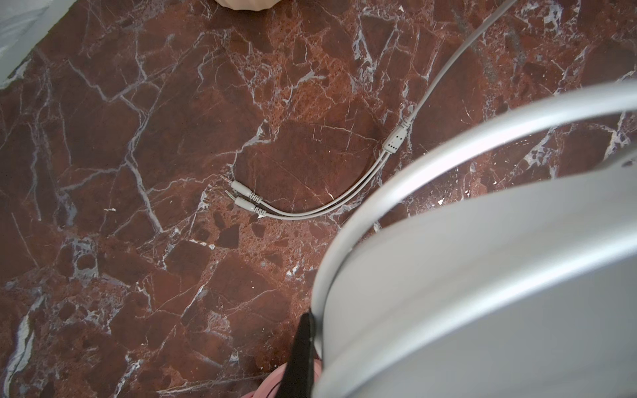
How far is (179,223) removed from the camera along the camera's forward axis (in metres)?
0.244

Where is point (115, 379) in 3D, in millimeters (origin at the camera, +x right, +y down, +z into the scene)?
(-223, 188, 247)

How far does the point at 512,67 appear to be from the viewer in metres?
0.256

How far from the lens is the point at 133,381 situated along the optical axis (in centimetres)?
24.8

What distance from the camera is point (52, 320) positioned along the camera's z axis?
241 millimetres

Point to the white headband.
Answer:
(448,276)

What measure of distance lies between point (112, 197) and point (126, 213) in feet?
0.071

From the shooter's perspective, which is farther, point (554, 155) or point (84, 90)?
point (554, 155)

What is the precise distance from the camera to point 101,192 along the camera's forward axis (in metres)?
0.238

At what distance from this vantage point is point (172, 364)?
250mm

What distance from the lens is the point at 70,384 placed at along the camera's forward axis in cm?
24.5

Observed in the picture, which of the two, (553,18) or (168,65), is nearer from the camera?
(168,65)

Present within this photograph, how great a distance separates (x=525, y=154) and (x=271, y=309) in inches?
13.35

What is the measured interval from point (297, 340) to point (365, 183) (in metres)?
0.195

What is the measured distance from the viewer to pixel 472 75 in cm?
25.4

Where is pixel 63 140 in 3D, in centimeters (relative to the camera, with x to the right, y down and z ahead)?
(-26.6, -5.7, 23.4)

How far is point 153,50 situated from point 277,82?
132mm
